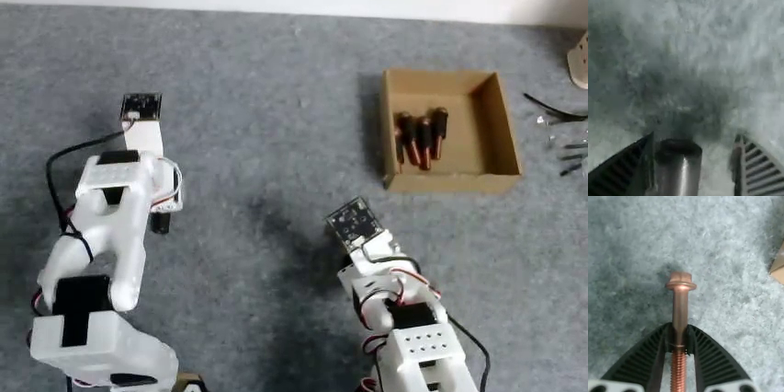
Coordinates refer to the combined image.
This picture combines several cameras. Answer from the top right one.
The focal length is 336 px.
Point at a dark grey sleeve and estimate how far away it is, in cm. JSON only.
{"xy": [676, 188], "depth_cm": 11.5}
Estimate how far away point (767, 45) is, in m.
0.122
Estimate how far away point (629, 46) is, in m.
0.125
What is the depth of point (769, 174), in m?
0.102
